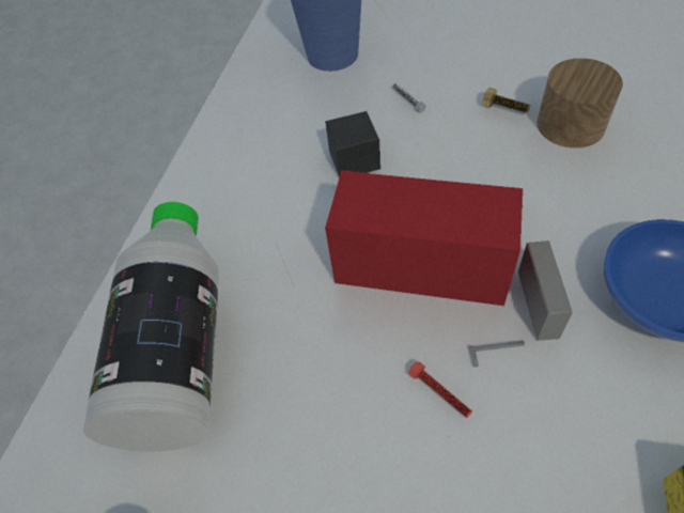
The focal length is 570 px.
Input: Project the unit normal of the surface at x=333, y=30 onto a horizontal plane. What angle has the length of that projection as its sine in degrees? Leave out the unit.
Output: 83
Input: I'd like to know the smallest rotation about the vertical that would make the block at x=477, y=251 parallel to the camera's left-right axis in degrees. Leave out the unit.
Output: 12
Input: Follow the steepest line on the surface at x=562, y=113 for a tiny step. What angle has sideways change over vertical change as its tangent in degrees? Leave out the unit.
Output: 0
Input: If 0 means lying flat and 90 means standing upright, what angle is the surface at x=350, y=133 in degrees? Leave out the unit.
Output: 0
